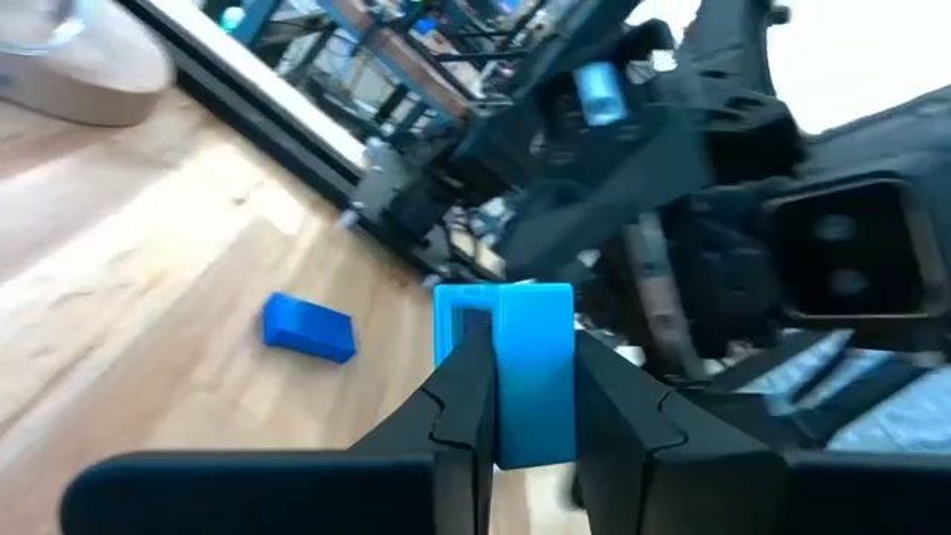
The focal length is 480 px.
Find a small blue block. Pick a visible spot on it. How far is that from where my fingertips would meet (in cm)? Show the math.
Where the fingertips would meet: at (523, 355), depth ≈ 11.0 cm
Small blue block: at (305, 327), depth ≈ 32.4 cm
Forward = object depth - fingertip depth = 32.4 - 11.0 = 21.4 cm
Right of the fingertips ≈ -12.7 cm
Down from the fingertips ≈ 1.9 cm
Straight-line distance = √(forward² + right² + down²) = √(21.4² + (-12.7)² + 1.9²) = 25.0 cm
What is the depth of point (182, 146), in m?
0.380
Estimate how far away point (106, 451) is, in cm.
20.8
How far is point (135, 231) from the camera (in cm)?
29.6
